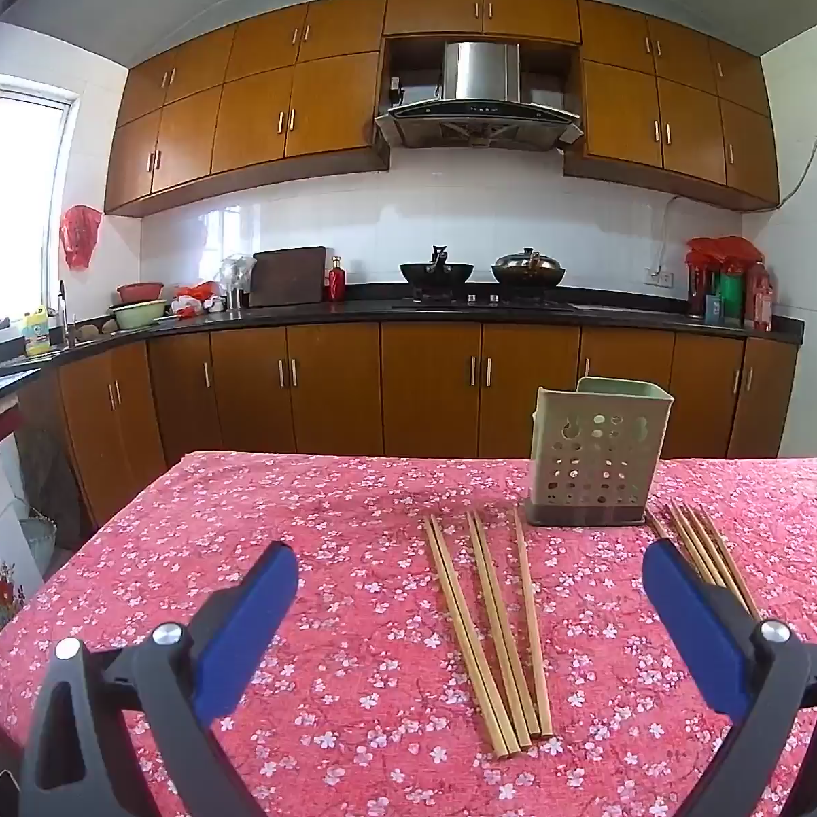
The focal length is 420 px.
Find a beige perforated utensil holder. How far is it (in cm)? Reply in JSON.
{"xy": [597, 438], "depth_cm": 38.0}
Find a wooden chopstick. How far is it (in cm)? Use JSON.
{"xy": [495, 610], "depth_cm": 29.1}
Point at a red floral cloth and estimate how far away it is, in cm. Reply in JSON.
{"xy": [355, 733], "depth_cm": 18.6}
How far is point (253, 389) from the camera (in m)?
1.543
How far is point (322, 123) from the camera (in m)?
1.359
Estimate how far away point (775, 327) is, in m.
1.657
